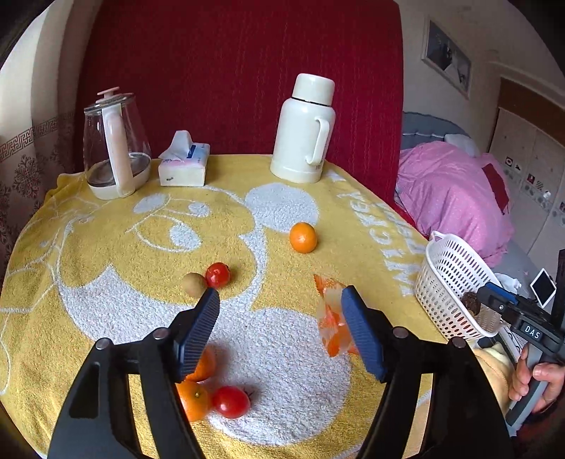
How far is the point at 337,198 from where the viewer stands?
446mm

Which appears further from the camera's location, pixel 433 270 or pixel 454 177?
pixel 454 177

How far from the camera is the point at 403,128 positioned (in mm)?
1288

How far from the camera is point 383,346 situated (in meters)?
0.064

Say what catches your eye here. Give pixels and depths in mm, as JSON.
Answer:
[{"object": "yellow towel", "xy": [105, 247], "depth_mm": 235}]

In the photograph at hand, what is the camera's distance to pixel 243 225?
329mm

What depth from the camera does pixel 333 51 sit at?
0.796 m

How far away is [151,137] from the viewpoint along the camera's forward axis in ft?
2.457

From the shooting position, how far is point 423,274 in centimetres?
23.0

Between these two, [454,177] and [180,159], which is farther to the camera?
[454,177]

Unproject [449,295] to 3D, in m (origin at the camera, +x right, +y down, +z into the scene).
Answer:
(0.193, 0.071, 0.184)

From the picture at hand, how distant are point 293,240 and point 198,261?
13.0 centimetres

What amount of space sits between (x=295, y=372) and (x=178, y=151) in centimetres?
43.5

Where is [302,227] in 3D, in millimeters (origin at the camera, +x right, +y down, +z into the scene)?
(31, -7, 297)

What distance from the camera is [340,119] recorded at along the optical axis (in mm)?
964

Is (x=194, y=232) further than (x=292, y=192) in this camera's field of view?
No

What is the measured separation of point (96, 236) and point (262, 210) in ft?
0.917

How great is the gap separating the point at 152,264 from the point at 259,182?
282 mm
